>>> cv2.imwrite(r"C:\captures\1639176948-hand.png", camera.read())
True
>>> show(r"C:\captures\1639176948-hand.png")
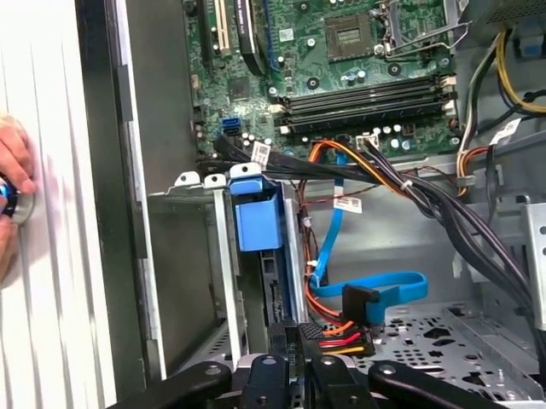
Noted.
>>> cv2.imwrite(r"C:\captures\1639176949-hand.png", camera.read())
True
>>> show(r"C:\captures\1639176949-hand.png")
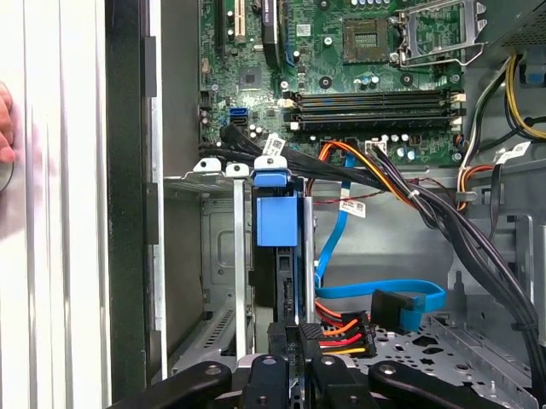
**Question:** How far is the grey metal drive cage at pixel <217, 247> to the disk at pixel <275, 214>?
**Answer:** 16.9 centimeters

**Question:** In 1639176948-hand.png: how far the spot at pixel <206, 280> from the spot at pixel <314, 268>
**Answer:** 11.4 centimeters

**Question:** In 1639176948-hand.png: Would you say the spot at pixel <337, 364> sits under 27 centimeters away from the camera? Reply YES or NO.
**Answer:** YES

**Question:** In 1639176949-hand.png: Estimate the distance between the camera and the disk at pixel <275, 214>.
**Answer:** 17.9 centimeters

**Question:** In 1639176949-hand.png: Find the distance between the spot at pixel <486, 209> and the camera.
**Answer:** 26.5 centimeters

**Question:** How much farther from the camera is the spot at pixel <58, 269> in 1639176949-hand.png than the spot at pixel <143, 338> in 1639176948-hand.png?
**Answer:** 17.4 centimeters

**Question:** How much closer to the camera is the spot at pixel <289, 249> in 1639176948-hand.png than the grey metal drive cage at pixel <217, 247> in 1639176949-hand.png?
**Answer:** 14.2 centimeters

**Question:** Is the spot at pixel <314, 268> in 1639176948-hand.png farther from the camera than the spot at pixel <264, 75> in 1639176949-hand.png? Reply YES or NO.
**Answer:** NO

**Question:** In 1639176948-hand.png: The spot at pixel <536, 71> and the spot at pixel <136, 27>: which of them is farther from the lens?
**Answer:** the spot at pixel <536, 71>

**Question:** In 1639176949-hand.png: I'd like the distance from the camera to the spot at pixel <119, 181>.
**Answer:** 16.9 centimeters

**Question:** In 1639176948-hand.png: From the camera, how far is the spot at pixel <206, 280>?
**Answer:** 32.3 centimeters

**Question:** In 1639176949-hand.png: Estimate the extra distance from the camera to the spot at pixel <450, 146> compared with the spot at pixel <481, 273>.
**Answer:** 10.4 centimeters

